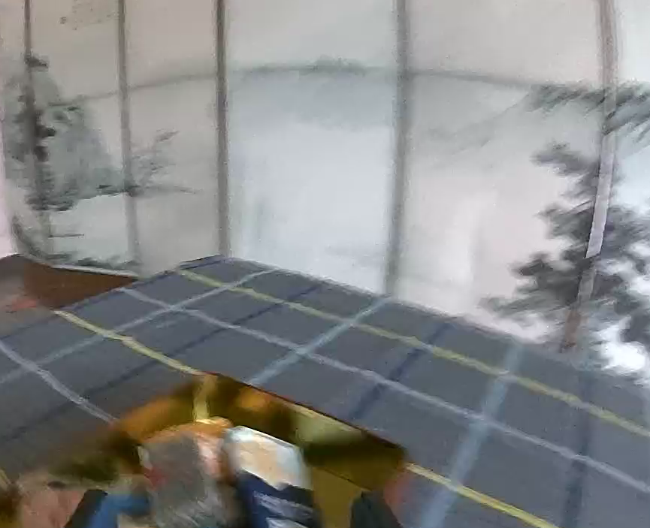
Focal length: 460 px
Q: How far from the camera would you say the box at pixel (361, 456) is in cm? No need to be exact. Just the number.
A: 29
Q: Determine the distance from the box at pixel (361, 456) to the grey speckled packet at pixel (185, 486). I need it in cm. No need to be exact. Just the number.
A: 13
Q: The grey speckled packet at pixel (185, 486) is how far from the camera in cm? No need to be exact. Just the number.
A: 22
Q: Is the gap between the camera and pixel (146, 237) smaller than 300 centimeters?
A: Yep.
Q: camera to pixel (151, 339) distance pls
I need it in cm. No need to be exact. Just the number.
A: 49
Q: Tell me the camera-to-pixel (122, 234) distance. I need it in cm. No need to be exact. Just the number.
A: 164
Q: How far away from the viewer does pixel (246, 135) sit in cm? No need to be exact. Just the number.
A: 125
